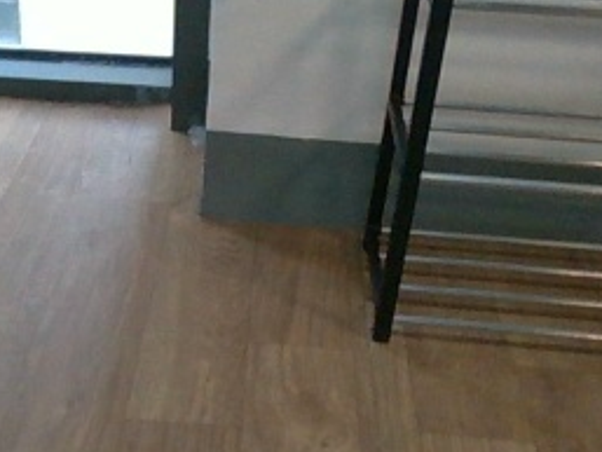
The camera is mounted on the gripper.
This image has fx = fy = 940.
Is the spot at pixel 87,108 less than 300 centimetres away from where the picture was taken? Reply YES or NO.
YES
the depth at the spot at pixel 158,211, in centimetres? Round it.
112 centimetres
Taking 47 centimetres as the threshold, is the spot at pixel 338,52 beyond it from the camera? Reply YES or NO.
YES
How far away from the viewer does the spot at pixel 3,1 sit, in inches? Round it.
63 inches
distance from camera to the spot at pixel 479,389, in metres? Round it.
0.87 metres
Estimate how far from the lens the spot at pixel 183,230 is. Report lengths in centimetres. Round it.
109 centimetres
